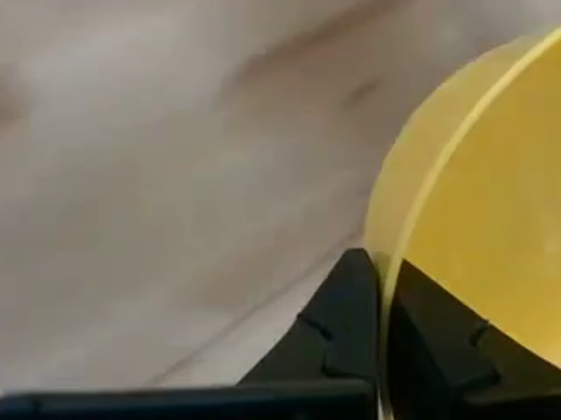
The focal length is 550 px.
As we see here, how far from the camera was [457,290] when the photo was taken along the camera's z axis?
13.3 cm

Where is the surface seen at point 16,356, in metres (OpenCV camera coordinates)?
(-0.115, 0.064, 0.255)

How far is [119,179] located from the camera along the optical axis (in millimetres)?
267

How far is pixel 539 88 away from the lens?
0.122 metres

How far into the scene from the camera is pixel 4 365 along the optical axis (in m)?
0.254

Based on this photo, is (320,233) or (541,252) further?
(320,233)

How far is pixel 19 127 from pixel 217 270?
0.112 metres

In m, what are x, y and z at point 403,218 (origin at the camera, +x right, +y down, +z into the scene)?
(0.020, 0.001, 0.090)

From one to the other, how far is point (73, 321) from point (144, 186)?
2.72 inches

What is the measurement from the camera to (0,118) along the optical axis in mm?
253

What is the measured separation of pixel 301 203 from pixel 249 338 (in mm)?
75

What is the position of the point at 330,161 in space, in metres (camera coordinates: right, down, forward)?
(0.028, -0.027, 0.299)

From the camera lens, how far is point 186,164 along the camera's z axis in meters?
0.276

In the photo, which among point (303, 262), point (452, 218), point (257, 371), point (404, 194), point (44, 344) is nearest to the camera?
point (257, 371)

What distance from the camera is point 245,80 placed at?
0.285 metres

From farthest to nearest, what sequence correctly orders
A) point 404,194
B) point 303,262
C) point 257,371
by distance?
point 303,262 → point 404,194 → point 257,371

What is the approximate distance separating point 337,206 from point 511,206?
170mm

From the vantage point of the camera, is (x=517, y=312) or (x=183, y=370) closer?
(x=517, y=312)

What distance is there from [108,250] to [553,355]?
19.7 centimetres

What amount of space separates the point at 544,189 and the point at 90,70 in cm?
21.2

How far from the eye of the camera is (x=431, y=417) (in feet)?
0.228

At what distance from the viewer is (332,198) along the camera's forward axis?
0.299m

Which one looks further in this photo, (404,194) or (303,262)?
(303,262)
